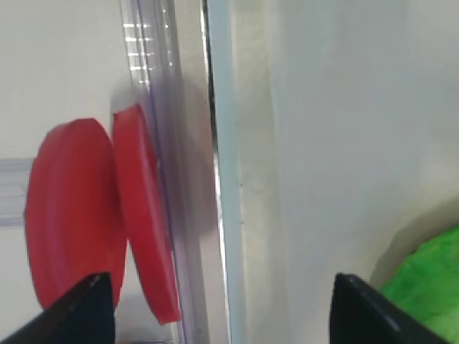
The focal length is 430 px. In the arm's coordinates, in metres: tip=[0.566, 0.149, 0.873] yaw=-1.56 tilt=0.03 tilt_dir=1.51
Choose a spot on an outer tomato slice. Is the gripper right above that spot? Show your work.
Outer tomato slice: pixel (73, 220)
Where the gripper would land: (225, 178)
Error right in the image ≈ -0.048 m
Error up in the image ≈ 0.012 m (measured parallel to the ground, though from here the point appears below the landing spot)
Image right, in the arm's axes = (cos(yaw), sin(yaw)) = (cos(-1.56), sin(-1.56)) = (0.011, -1.000)
Image up, in the arm's axes = (-sin(yaw), cos(yaw)) = (1.000, 0.011)
Move = error right * image right + error up * image up = -0.048 * (0.011, -1.000) + 0.012 * (1.000, 0.011) = (0.011, 0.048) m
New position = tip + move = (0.566, 0.149) + (0.011, 0.048) = (0.577, 0.197) m
Distance to move = sqrt(0.011^2 + 0.048^2) = 0.049 m
Lined up (within 0.02 m)? 0.049 >= 0.02, so no
